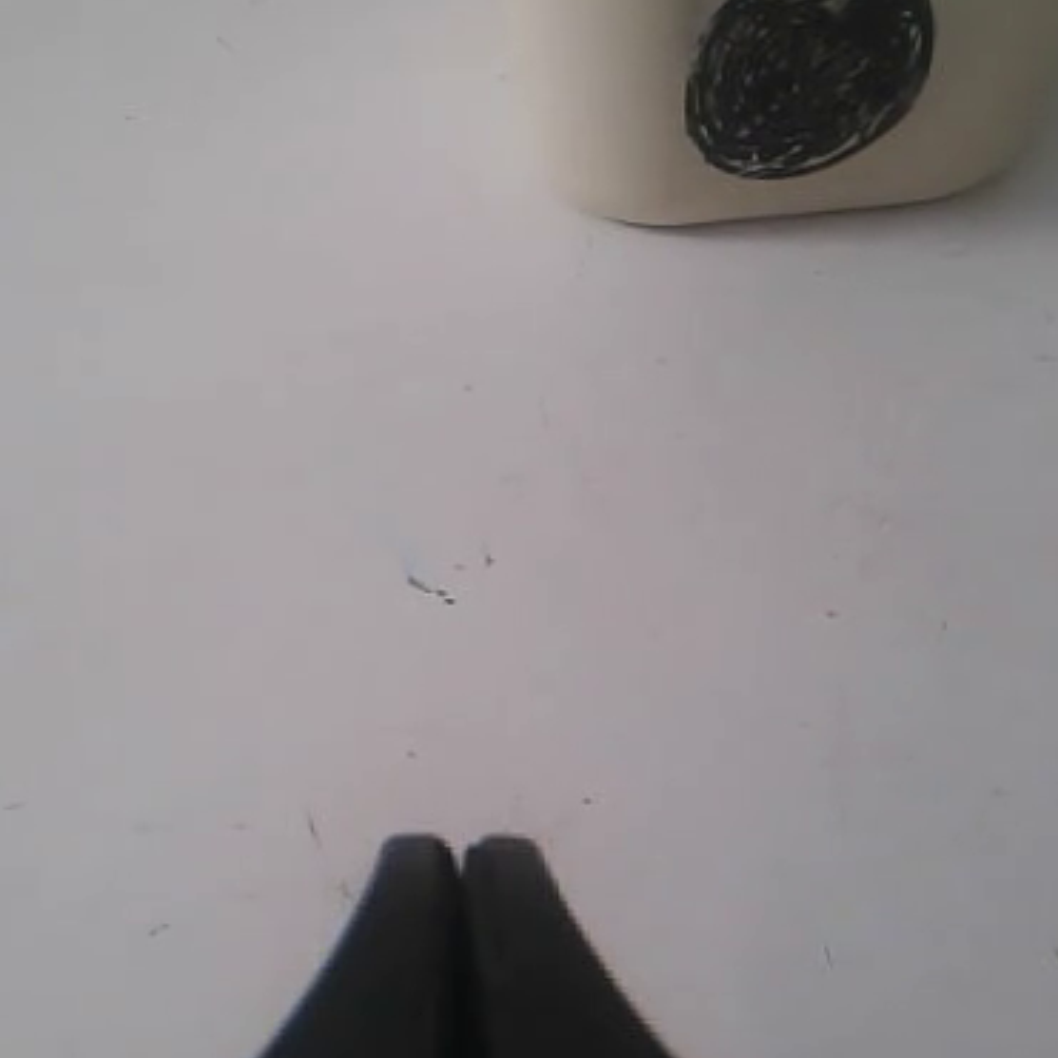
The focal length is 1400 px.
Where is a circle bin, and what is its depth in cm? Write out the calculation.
Position in the image: (802, 72)
Edges: (526, 84), (1042, 84)
Span in pixels = 1042 - 526 = 516 px
Physical span: about 14.4 cm
Distance from the camera = focal length * physical span / span in pixels = 1400 * 14.4 / 516 = 39.1 cm
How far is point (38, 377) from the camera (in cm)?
38.9
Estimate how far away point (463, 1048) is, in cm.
9.2
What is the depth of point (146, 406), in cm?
37.7
